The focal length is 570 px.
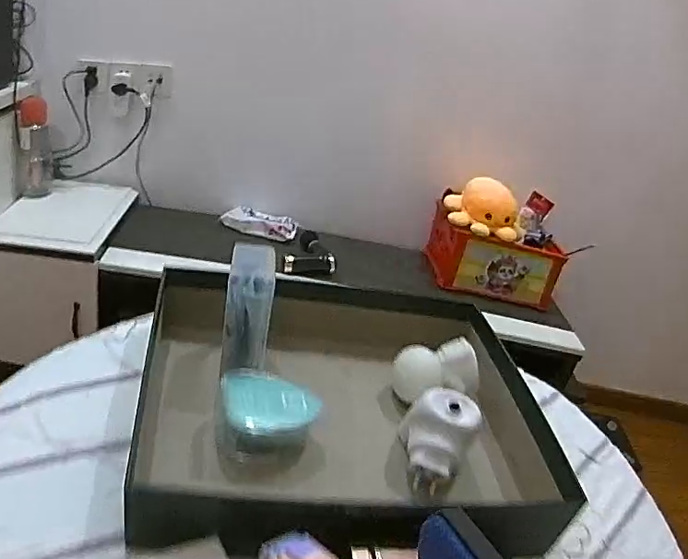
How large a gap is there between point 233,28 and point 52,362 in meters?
1.13

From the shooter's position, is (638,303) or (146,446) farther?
(638,303)

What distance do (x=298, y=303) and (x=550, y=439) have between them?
232 mm

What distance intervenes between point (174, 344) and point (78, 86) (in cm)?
114.9

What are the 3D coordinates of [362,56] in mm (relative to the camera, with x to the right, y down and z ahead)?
(74, -551, 1351)

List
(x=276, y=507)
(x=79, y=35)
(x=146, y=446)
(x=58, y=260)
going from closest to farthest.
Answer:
(x=276, y=507) < (x=146, y=446) < (x=58, y=260) < (x=79, y=35)

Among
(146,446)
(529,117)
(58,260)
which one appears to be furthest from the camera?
(529,117)

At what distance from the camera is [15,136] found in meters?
1.21

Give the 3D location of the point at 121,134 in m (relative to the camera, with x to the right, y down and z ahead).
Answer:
(-0.558, -0.392, 1.371)

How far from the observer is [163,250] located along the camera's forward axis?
1.24 m

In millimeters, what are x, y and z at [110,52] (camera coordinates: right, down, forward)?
(-550, -595, 1274)

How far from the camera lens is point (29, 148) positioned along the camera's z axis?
1.23 metres

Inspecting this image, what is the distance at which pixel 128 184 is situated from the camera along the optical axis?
143.6cm

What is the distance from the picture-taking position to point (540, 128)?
57.83 inches

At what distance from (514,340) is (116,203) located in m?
1.02

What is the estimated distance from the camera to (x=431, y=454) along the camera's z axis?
1.195 feet

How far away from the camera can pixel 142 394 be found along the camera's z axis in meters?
0.31

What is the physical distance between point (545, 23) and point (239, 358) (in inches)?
53.16

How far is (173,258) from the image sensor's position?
1.21 metres

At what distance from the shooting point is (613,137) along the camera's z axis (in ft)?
4.89

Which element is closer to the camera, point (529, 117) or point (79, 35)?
point (79, 35)

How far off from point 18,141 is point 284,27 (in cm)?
72.1

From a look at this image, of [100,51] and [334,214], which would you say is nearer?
[100,51]
